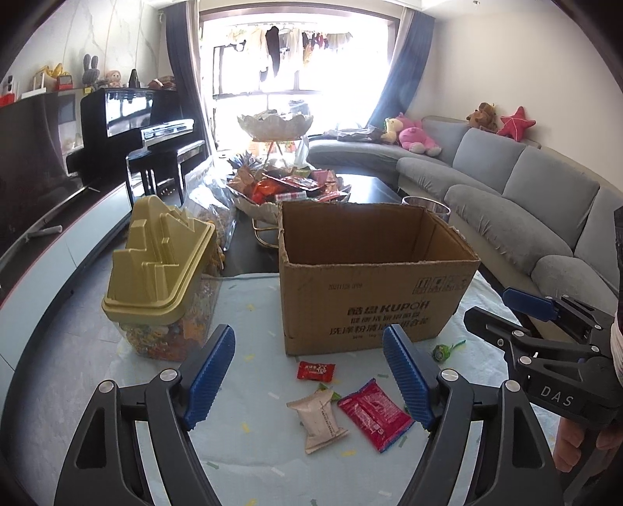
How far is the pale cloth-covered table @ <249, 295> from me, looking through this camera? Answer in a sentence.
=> The camera sees the pale cloth-covered table @ <249, 295> at a depth of 38.3 cm.
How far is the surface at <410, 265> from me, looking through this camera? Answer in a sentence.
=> The camera sees the surface at <410, 265> at a depth of 21.6 cm.
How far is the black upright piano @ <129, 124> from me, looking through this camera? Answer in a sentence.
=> The camera sees the black upright piano @ <129, 124> at a depth of 121.1 cm.
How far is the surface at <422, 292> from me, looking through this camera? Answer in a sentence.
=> The camera sees the surface at <422, 292> at a depth of 24.2 cm.
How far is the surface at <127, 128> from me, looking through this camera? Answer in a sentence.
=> The camera sees the surface at <127, 128> at a depth of 121.0 cm.
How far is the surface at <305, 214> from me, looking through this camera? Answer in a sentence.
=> The camera sees the surface at <305, 214> at a depth of 32.9 cm.
